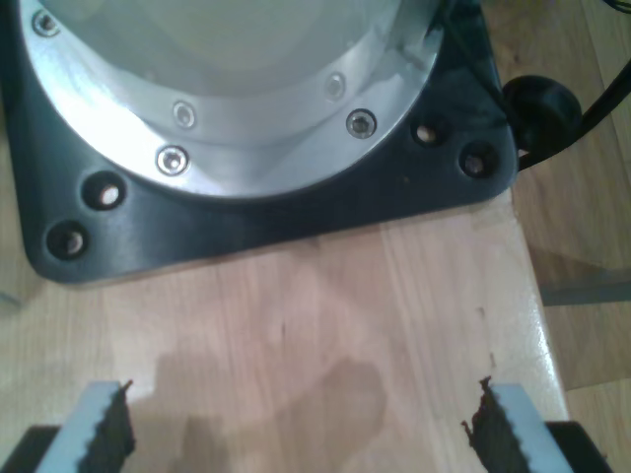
How far from the camera would you say the spot at x=522, y=186 is, in cm?
roughly 87.0 cm
Estimate the distance from the camera to the spot at x=368, y=410. Report lengths in cm.
roughly 17.6 cm
Please give distance of the spot at x=522, y=186 from the spot at x=538, y=239. Report lengths in cm.
roughly 8.0 cm
How far into the scene is the spot at x=179, y=334, counting from the camera, in cm?
roughly 17.7 cm
